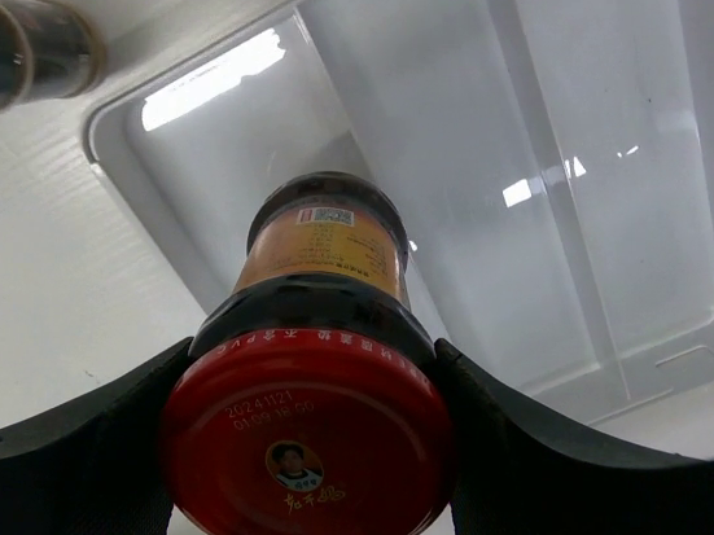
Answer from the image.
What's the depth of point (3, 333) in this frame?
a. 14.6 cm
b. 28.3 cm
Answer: b. 28.3 cm
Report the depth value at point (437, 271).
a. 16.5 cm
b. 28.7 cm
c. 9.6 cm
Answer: b. 28.7 cm
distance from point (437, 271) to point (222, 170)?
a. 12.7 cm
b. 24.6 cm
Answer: a. 12.7 cm
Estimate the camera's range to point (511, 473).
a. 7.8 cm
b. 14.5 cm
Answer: a. 7.8 cm
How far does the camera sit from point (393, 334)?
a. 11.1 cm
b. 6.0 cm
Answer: a. 11.1 cm
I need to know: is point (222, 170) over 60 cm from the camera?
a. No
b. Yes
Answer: a. No
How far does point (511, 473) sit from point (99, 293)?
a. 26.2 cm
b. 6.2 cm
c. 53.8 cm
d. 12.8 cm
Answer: a. 26.2 cm
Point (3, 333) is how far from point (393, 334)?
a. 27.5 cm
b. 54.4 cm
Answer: a. 27.5 cm
